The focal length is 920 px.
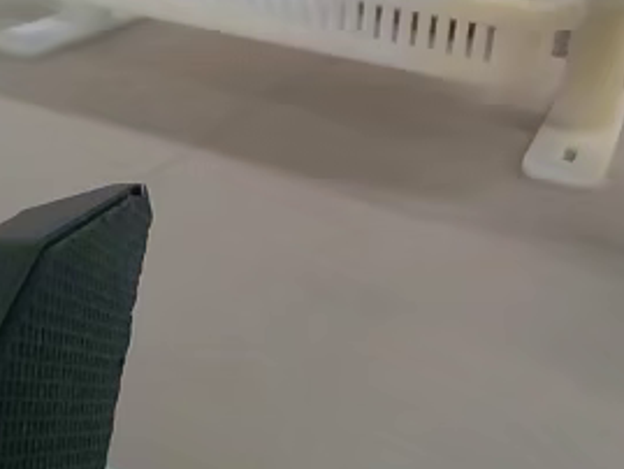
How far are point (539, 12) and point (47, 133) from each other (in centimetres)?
25.1

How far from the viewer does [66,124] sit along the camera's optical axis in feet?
1.594

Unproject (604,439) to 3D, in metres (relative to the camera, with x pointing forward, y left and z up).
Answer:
(0.281, -0.089, -0.063)

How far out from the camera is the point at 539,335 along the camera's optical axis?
332 millimetres

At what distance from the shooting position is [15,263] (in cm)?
7.5

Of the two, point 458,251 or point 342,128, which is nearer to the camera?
point 458,251

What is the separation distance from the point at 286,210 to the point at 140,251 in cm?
31.4

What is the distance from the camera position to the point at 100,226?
0.089m

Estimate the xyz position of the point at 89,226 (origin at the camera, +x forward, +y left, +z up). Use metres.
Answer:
(0.087, 0.021, 0.001)

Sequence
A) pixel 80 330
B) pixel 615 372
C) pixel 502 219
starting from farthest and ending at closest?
pixel 502 219 → pixel 615 372 → pixel 80 330

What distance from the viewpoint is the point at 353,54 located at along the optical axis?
1.512 feet

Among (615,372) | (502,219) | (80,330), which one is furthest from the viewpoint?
(502,219)

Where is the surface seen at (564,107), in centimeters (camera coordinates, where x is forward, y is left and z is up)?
(49.8, -14.1, 7.0)

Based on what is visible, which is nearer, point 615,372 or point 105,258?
point 105,258

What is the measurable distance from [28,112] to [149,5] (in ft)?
0.282

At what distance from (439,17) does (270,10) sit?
0.093 meters

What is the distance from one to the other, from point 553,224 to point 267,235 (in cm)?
12.9

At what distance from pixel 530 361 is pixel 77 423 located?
0.833 feet

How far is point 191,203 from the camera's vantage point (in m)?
0.414

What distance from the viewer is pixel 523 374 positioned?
31.0 centimetres

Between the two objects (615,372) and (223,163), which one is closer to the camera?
(615,372)

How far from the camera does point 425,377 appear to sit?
0.308 meters

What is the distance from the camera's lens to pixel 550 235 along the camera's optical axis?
1.320ft
